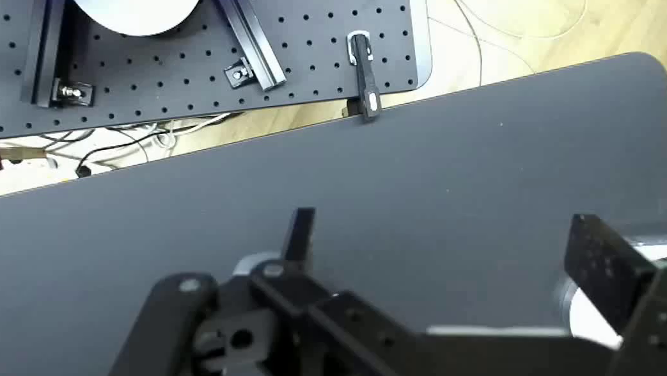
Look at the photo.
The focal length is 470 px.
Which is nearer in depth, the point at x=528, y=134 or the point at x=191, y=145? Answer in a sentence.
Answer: The point at x=528, y=134 is in front.
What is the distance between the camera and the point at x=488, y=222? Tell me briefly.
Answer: Roughly 64.2 cm.
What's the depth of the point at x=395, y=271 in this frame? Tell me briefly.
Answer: Around 63.5 cm.
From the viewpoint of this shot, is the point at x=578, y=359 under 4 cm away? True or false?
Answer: False
